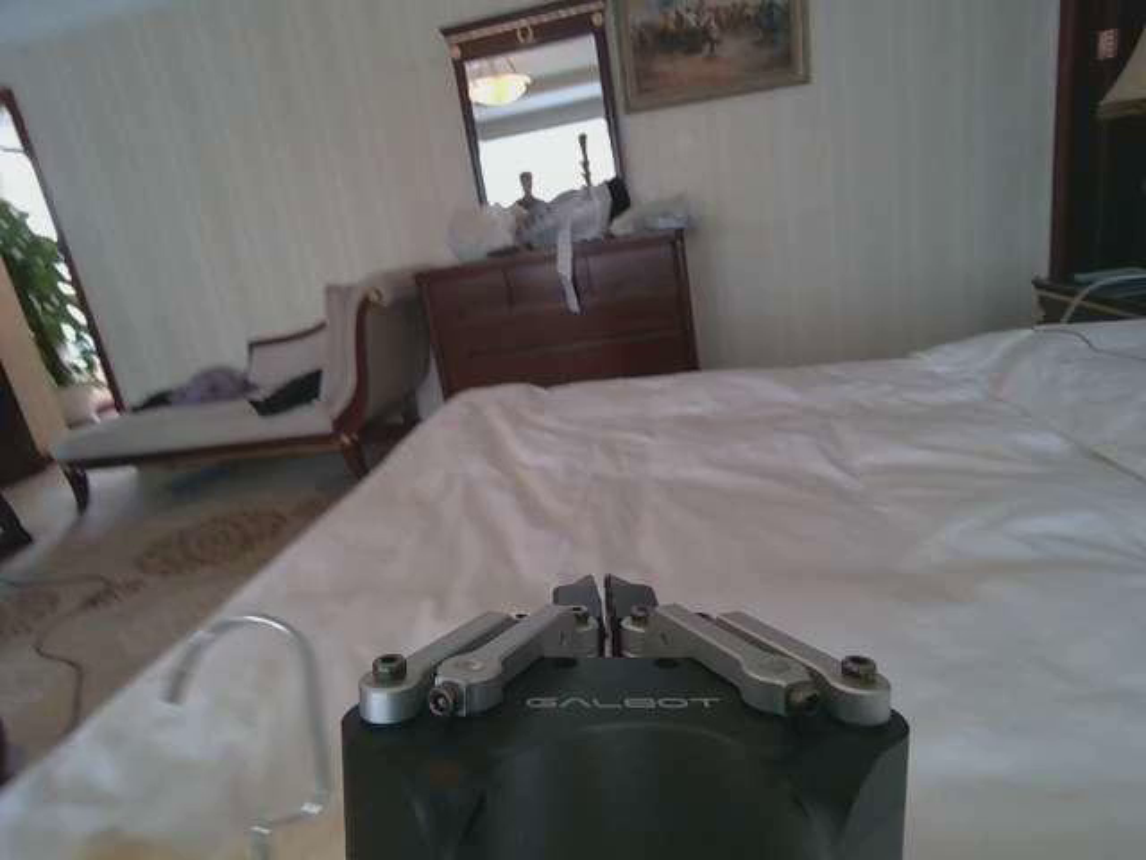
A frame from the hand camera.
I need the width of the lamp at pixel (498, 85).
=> 20 cm.
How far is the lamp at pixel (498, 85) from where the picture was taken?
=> 321 cm.
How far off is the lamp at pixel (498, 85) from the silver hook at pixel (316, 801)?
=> 330 cm.
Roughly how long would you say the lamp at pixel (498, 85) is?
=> 28 cm.
